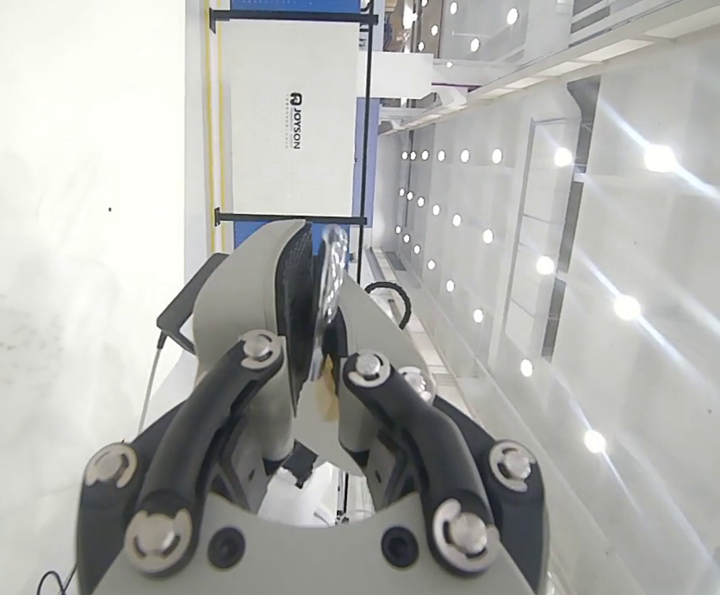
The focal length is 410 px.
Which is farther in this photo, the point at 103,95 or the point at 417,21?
the point at 417,21

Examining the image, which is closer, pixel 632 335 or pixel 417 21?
pixel 632 335

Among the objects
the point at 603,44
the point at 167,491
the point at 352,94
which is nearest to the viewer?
the point at 167,491

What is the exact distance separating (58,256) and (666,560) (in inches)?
227.17

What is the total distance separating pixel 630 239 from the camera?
14.349 ft

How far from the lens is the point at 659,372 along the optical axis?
13.933 feet

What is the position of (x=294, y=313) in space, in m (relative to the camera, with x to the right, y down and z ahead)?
(-0.018, 0.004, 0.114)

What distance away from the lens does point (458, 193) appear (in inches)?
269.38

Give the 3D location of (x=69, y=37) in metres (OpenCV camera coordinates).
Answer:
(-0.237, -0.211, 0.292)

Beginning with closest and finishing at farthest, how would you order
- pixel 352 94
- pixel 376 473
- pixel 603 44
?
pixel 376 473, pixel 352 94, pixel 603 44

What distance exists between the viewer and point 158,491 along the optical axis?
6.3 cm

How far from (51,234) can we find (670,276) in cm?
493.3

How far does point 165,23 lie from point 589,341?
5356 millimetres

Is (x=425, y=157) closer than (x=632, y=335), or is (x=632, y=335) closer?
(x=632, y=335)

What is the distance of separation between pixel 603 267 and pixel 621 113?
64.66 inches

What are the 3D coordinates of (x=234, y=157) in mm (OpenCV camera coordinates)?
(-938, -1048, 2951)

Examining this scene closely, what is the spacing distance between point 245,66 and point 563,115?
396.7 centimetres

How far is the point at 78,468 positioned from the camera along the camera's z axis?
1.243 feet

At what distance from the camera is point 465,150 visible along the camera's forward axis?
21.607 feet

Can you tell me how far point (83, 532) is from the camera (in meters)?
0.06

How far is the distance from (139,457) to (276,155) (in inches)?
123.33

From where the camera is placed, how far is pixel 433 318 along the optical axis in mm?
7196

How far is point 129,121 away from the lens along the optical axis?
41.7 centimetres
